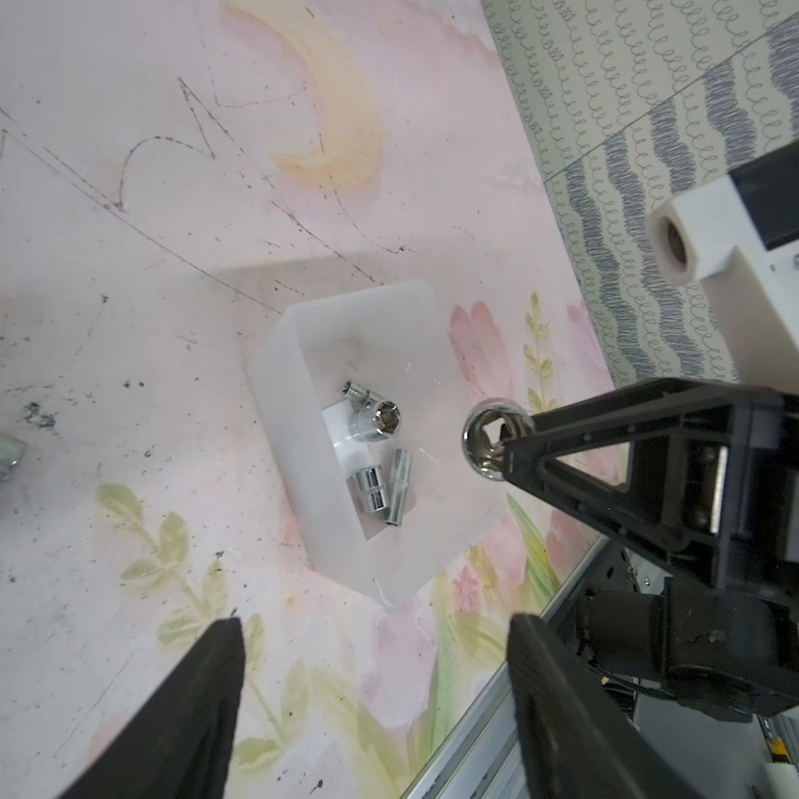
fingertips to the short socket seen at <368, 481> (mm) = 190
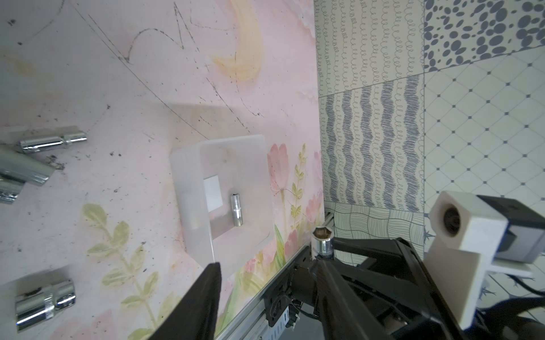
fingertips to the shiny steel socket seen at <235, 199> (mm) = 212
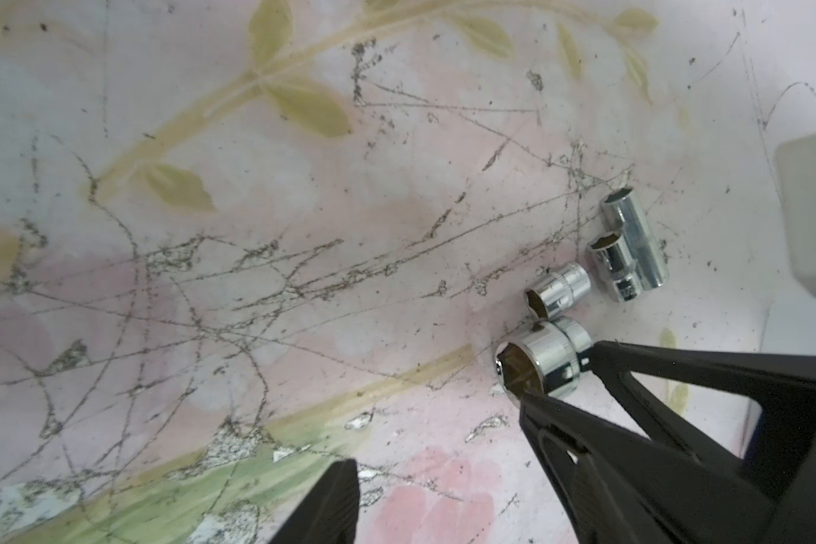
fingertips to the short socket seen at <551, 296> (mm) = 91
